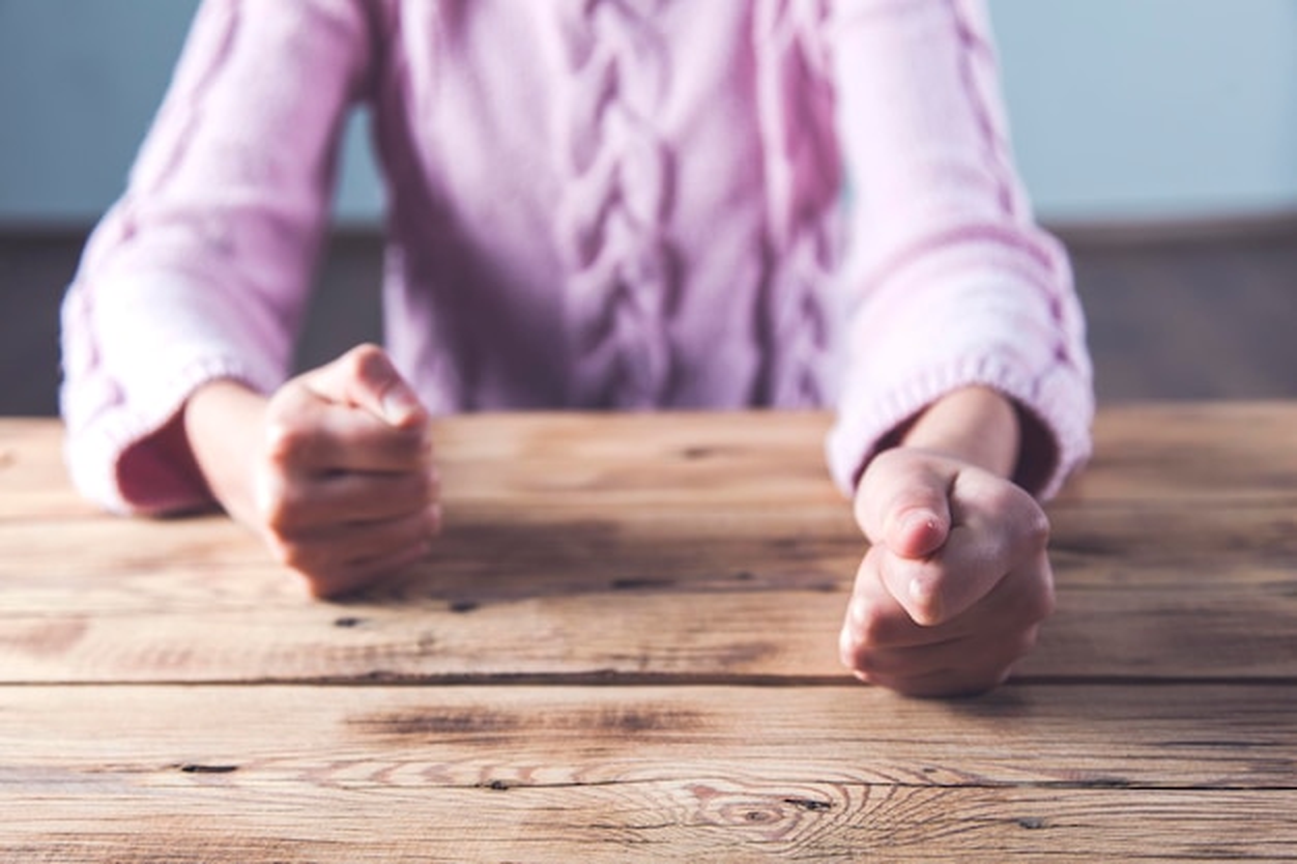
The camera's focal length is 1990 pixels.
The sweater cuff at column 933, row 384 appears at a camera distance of 80.2cm.
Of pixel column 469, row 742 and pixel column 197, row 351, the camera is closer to pixel column 469, row 742.
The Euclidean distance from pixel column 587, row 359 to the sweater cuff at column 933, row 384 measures 28.7cm.
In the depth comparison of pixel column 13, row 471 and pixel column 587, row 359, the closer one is pixel column 13, row 471.
